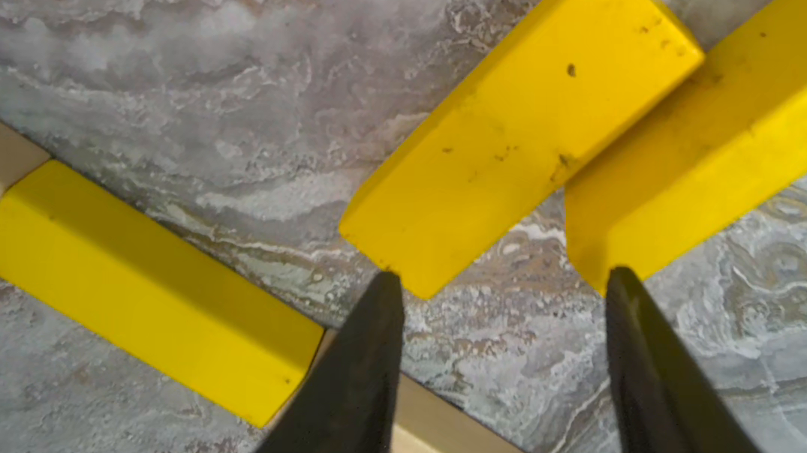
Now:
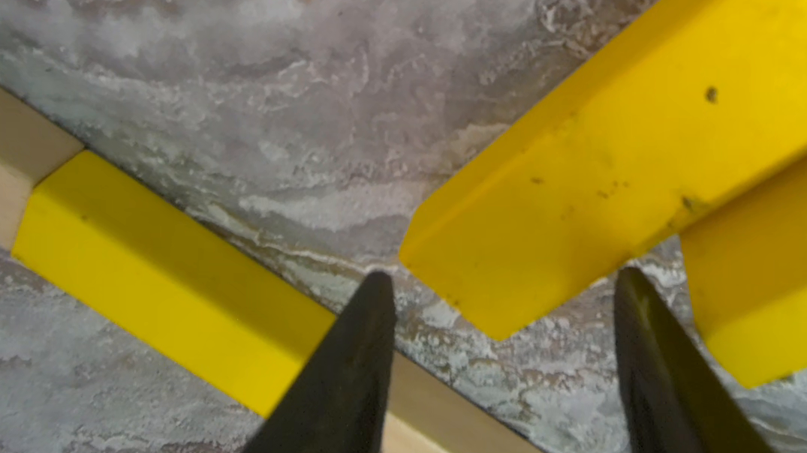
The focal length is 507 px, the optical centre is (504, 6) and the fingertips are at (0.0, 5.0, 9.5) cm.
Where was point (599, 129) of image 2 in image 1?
[492, 104]
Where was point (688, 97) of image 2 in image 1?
[555, 73]
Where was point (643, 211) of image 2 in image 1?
[531, 170]
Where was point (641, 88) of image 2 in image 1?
[521, 68]
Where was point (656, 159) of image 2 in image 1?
[536, 125]
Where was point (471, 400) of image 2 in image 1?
[410, 376]
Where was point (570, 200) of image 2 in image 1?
[474, 165]
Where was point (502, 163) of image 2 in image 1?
[421, 139]
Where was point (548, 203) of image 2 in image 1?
[457, 169]
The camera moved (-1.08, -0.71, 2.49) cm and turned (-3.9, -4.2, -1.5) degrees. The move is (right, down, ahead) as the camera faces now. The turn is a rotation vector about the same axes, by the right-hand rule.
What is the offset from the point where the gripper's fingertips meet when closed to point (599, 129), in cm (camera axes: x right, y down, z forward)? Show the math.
Match in image 1: (492, 104)
Lens distortion: small
Corrected for the turn = (492, 104) rotated by (3.9, 4.2, 1.5) degrees = (527, 69)
Disparity in x = 527 - 599 = -72 px
Pixels from centre = 527 - 504 = 23 px
Depth = (focal length · move right - pixels from centre · move ahead) / disparity = (507 · (-1.08) - 23 · 2.49) / (-72) = (-547.56 - 57.27) / (-72) = -604.83 / (-72) = 8.4 cm
Right of the camera = (x - centre x) · depth / focal length = (599 - 504) · 8.4 / 507 = 1.6 cm
Down from the camera = (y - centre y) · depth / focal length = (129 - 6) · 8.4 / 507 = 2.0 cm
From the fingertips = (right, down, depth) - fingertips = (1.6, 2.0, 8.4) - (0.0, 5.0, 9.5) = (1.6, -3.0, -1.1) cm
Would the fingertips close on that exact spot? no
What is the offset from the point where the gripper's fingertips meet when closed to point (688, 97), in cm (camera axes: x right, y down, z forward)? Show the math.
Match in image 1: (555, 73)
Lens distortion: small
Corrected for the turn = (555, 73) rotated by (3.9, 4.2, 1.5) degrees = (591, 40)
Disparity in x = 591 - 688 = -97 px
Pixels from centre = 591 - 504 = 87 px
Depth = (focal length · move right - pixels from centre · move ahead) / disparity = (507 · (-1.08) - 87 · 2.49) / (-97) = (-547.56 - 216.63) / (-97) = -764.19 / (-97) = 7.9 cm
Right of the camera = (x - centre x) · depth / focal length = (688 - 504) · 7.9 / 507 = 2.9 cm
Down from the camera = (y - centre y) · depth / focal length = (97 - 6) · 7.9 / 507 = 1.4 cm
From the fingertips = (right, down, depth) - fingertips = (2.9, 1.4, 7.9) - (0.0, 5.0, 9.5) = (2.9, -3.6, -1.6) cm
Would the fingertips close on that exact spot? no
